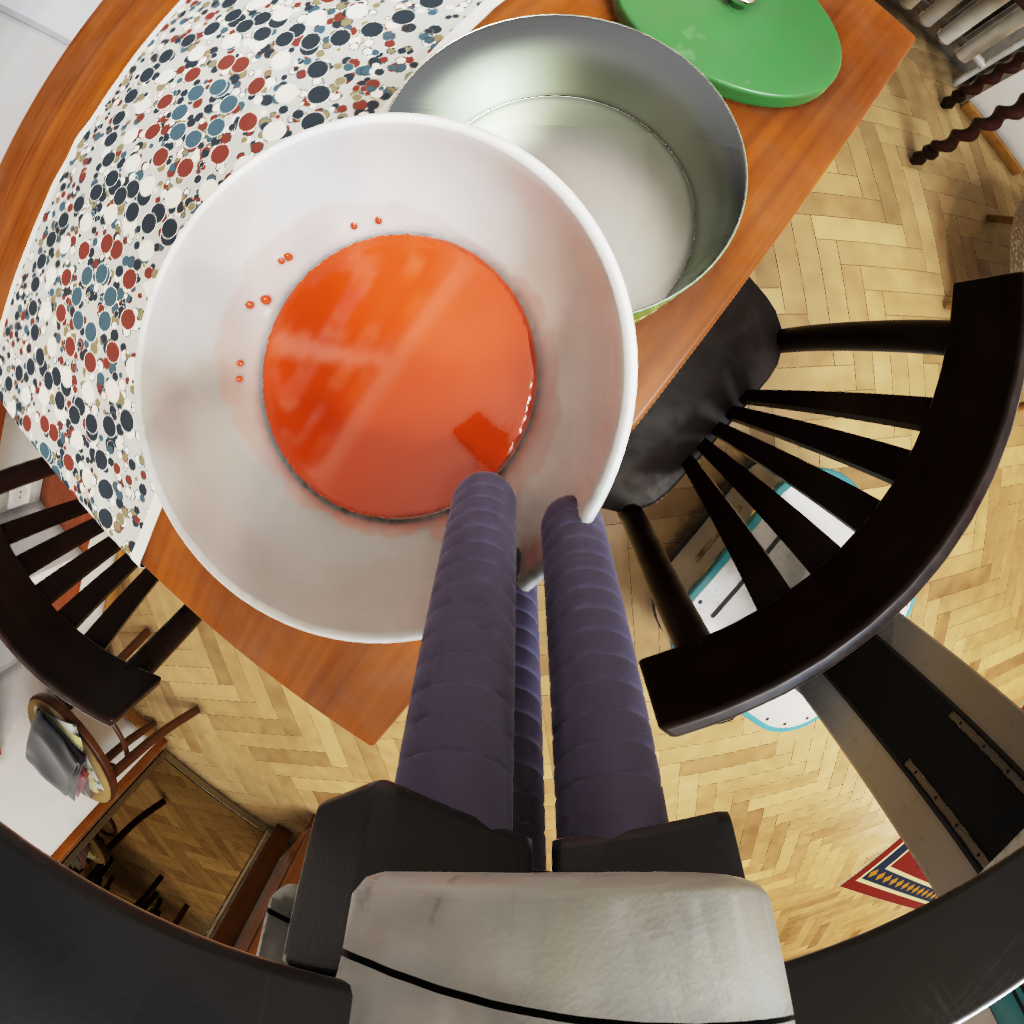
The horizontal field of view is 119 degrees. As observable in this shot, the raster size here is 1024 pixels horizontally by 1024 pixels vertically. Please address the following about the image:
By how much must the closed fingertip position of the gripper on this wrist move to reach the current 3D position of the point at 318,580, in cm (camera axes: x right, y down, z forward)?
(-6.5, 2.0, 1.0)

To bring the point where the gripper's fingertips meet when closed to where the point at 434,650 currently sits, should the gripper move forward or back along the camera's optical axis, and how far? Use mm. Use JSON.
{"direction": "back", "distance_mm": 65}

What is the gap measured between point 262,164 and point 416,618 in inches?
5.56

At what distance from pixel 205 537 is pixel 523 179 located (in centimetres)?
14.0

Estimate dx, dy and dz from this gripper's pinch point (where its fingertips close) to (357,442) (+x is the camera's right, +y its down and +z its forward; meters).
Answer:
(-0.056, -0.026, 0.023)

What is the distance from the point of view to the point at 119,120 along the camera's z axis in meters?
0.233

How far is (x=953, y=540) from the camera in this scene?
23.6cm

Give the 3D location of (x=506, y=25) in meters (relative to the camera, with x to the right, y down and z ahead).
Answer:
(-0.003, -0.234, 0.155)

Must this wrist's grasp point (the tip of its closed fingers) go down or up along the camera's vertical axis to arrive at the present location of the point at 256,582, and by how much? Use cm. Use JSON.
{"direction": "down", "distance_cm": 2.0}

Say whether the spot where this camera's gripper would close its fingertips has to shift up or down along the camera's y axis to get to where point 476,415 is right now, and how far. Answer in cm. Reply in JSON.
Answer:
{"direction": "up", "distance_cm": 3.3}

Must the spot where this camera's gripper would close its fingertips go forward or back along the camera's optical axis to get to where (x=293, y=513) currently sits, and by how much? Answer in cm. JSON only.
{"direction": "forward", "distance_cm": 2.3}

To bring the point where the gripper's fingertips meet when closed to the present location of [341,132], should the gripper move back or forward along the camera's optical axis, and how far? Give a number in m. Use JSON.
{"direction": "back", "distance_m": 0.038}

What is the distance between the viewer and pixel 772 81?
19.9 cm

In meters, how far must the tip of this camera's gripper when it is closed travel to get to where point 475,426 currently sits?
0.038

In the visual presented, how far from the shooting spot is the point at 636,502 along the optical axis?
605 mm

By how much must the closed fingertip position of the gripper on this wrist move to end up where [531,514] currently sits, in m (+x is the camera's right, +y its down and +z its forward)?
(0.003, -0.001, 0.005)

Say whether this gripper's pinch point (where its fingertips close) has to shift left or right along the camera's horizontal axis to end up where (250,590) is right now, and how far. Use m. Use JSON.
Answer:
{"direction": "left", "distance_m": 0.082}

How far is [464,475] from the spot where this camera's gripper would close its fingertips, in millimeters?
32

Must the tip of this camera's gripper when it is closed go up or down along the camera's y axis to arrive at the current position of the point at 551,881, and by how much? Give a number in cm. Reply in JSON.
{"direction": "down", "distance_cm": 2.9}

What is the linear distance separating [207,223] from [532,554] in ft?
0.462
